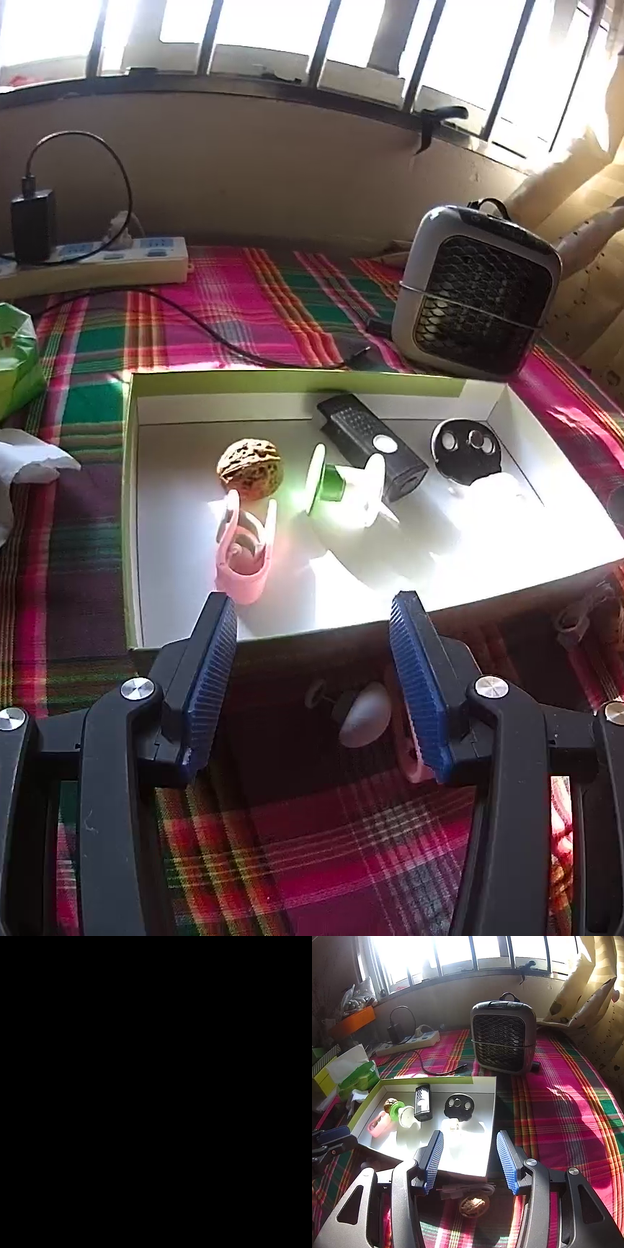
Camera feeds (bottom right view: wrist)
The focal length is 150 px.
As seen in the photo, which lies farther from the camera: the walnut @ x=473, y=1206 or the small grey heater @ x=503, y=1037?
small grey heater

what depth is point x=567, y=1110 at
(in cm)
19.4

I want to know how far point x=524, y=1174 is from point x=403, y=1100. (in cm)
25.3

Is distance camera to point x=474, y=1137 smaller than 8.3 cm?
No.

